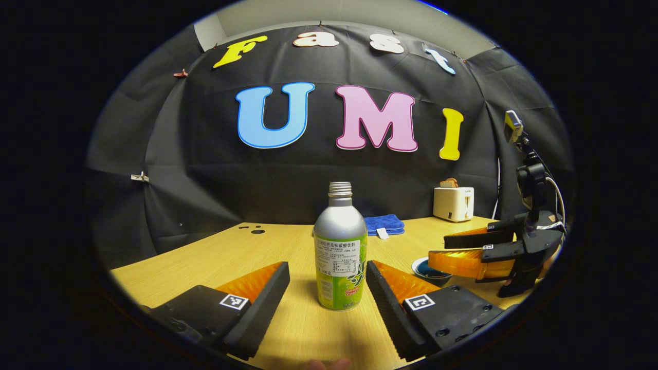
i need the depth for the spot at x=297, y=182 23.7 in, roughly.
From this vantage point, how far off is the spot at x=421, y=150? The spot at x=421, y=150 sits about 25.1 in away.
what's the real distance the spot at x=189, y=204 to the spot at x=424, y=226 I get 38.6 in.
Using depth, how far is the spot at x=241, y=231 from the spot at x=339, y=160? 18.8 in
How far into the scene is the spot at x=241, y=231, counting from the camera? Somewhere near 21.4 in.
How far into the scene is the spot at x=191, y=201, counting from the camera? Roughly 20.6 in from the viewpoint.
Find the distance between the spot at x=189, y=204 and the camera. About 20.4 in from the camera.
